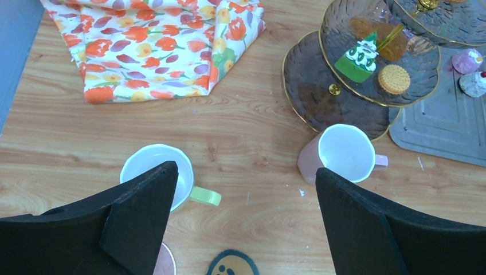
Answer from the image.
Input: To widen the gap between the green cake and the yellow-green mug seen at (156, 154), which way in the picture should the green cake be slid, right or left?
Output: right
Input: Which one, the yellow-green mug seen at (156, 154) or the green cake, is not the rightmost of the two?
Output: the yellow-green mug
